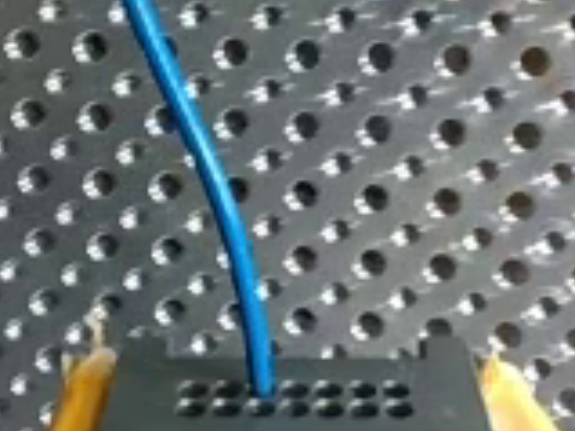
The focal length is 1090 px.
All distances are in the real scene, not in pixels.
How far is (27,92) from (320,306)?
105mm

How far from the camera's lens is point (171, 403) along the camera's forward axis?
0.123 m

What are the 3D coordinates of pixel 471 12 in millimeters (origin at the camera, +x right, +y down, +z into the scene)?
(48, -52, 283)

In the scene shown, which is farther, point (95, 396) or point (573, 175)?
point (573, 175)

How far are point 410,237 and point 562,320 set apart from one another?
0.049 m

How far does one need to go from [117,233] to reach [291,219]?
53mm

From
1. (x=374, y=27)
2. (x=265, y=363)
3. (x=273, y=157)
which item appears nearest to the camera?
(x=265, y=363)

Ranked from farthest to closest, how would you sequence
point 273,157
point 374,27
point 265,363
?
1. point 273,157
2. point 374,27
3. point 265,363

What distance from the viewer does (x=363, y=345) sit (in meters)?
0.324

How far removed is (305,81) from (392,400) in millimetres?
183

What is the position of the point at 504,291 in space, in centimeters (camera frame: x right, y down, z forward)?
(6.2, 2.2, 30.9)

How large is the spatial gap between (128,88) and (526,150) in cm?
11.2

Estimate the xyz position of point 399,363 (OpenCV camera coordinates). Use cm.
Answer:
(1.3, 1.8, 12.9)

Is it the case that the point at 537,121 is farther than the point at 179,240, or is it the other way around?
the point at 179,240

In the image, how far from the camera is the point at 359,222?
1.014 feet

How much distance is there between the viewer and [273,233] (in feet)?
1.038

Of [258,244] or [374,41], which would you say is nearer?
[374,41]

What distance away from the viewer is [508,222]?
302 mm

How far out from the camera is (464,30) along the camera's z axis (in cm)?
28.5

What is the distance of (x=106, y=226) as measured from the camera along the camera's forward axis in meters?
0.322

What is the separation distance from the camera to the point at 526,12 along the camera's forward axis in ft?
0.923

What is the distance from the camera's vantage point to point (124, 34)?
30.0 centimetres

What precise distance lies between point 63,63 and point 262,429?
8.20 inches
